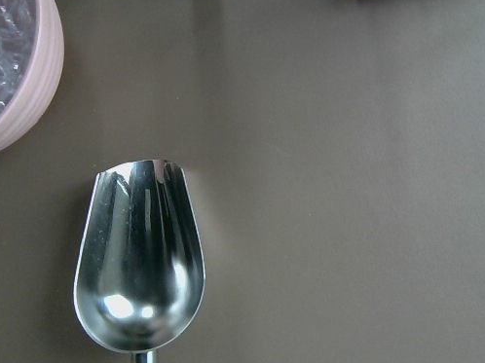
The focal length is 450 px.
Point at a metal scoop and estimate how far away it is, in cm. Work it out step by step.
Position in the image: (140, 267)
Endpoints: (76, 271), (202, 295)
Apparent span = √((202 − 76)² + (295 − 271)²) = 128 px
True span ≈ 9.7 cm
Distance = focal length × true span ÷ apparent span = 450 × 9.7 ÷ 128 = 34.1 cm
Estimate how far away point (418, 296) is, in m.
0.361
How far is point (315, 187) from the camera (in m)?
0.370
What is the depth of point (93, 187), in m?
0.375
